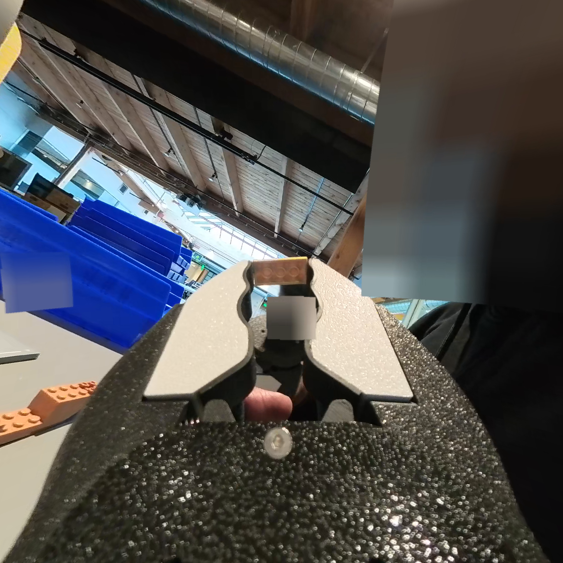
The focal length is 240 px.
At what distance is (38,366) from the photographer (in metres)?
0.20

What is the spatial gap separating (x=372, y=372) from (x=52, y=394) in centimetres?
19.3

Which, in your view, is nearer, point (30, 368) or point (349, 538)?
point (349, 538)

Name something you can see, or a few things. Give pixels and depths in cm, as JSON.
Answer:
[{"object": "orange brick assembly", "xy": [45, 408], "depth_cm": 14.4}, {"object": "flat tan plate", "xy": [279, 272], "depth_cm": 14.0}]

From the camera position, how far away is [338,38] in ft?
6.96

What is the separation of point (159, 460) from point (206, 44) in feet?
10.79

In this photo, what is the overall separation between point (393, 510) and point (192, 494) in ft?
0.12

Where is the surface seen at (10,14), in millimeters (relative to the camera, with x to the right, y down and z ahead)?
(-485, -478, 423)

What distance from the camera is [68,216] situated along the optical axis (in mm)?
2183

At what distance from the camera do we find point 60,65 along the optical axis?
14.064ft

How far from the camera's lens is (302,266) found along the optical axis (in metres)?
0.14

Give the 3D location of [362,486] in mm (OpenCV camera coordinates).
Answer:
(15, 37, 43)

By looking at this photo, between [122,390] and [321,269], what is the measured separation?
0.09m

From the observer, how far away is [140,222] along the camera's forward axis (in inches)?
26.70

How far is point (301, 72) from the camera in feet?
5.79

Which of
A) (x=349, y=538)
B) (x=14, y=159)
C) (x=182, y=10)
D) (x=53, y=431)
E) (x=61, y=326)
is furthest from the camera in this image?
(x=14, y=159)

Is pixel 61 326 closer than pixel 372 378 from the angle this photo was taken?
No

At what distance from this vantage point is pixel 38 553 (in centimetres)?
3.9
